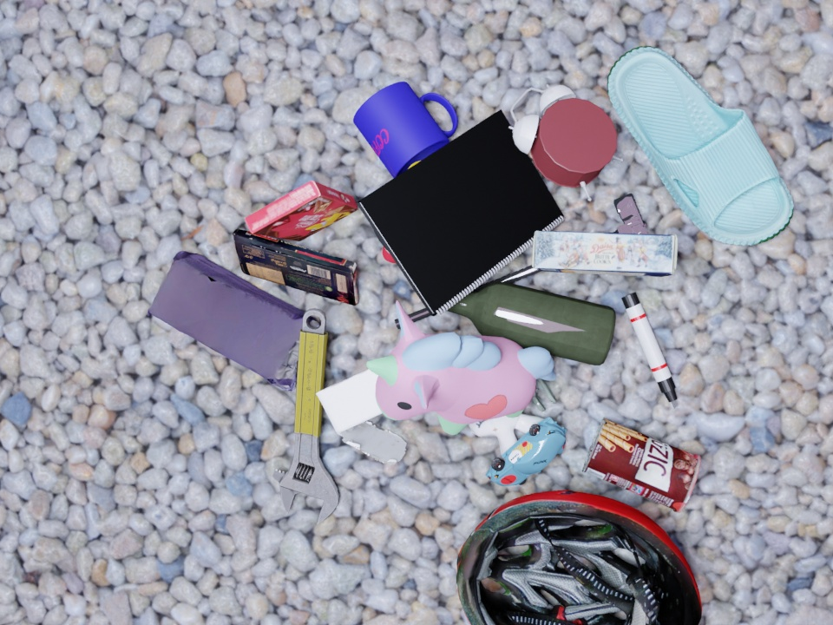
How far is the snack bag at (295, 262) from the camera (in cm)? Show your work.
Edges: (235, 248), (358, 285)
Physical size ~ 15.4 cm
Size in the image = sqrt((358 - 235)**2 + (285 - 248)**2) = 128 px
Focal length ~ 800 px
Distance from the camera = focal length * physical size / size in the image = 800 * 15.4 / 128 = 96.2 cm
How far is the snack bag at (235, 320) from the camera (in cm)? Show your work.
Edges: (160, 285), (296, 359)
Physical size ~ 18.9 cm
Size in the image = sqrt((296 - 160)**2 + (359 - 285)**2) = 155 px
Distance from the camera = focal length * physical size / size in the image = 800 * 18.9 / 155 = 97.5 cm
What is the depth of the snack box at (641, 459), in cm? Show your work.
Edges: (593, 444), (694, 486)
Physical size ~ 12.7 cm
Size in the image = sqrt((694 - 593)**2 + (486 - 444)**2) = 109 px
Distance from the camera = focal length * physical size / size in the image = 800 * 12.7 / 109 = 93.2 cm
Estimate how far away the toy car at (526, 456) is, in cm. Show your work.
Edges: (498, 484), (559, 424)
Physical size ~ 10.2 cm
Size in the image = sqrt((559 - 498)**2 + (484 - 424)**2) = 86 px
Distance from the camera = focal length * physical size / size in the image = 800 * 10.2 / 86 = 94.9 cm
